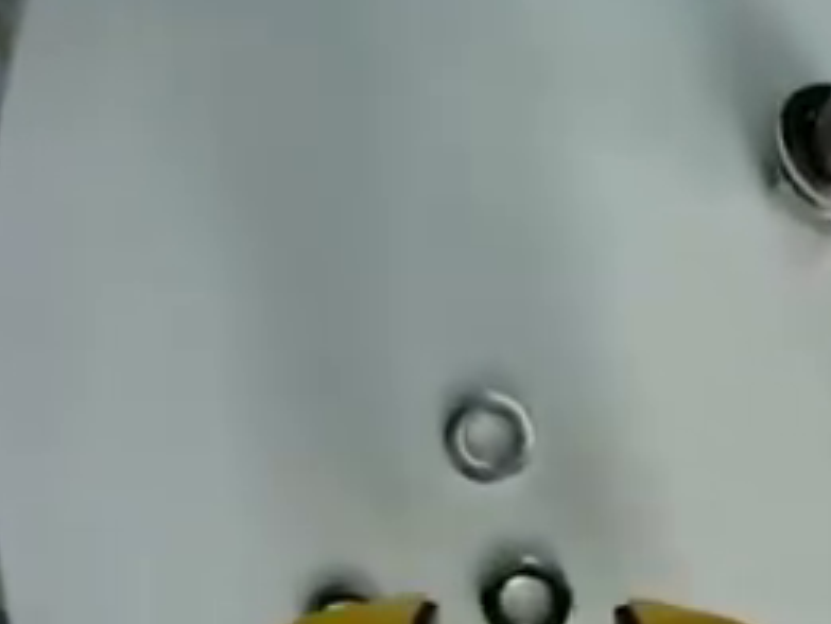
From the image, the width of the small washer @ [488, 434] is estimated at 0.019 m.
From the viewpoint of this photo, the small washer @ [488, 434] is 0.144 m away.
